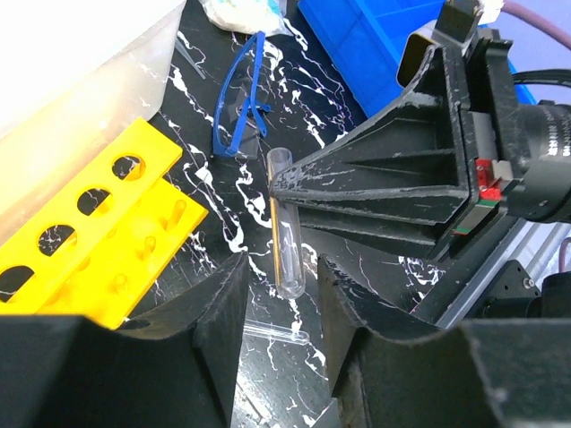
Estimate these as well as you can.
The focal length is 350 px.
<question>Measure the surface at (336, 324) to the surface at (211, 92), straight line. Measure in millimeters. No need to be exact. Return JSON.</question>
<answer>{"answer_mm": 341}</answer>
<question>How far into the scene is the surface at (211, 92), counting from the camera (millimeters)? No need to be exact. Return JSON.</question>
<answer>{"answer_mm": 383}</answer>
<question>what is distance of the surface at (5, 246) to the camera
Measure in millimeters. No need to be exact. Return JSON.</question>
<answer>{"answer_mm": 199}</answer>
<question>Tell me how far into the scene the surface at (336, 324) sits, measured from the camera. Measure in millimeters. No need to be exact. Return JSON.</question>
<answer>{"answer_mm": 100}</answer>
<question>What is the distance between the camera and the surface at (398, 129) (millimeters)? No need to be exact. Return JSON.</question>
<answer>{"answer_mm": 172}</answer>
